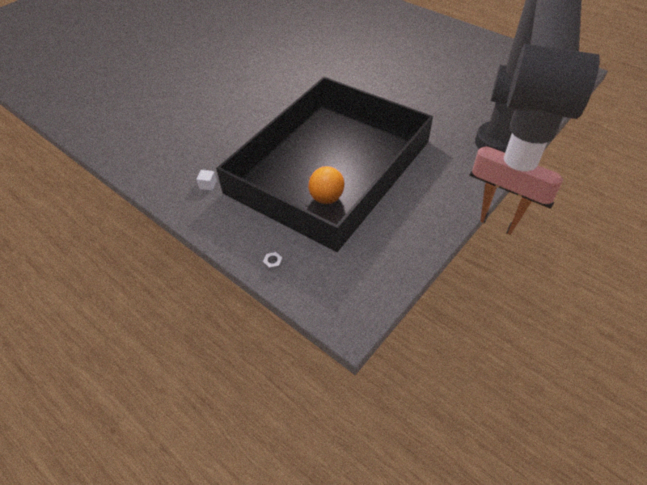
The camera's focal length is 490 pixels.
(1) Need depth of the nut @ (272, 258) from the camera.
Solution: About 0.946 meters
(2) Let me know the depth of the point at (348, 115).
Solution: About 1.232 meters
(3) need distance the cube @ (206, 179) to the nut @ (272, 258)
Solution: About 0.252 meters
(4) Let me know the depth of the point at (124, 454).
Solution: About 1.581 meters
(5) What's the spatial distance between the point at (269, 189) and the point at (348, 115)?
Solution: About 0.315 meters
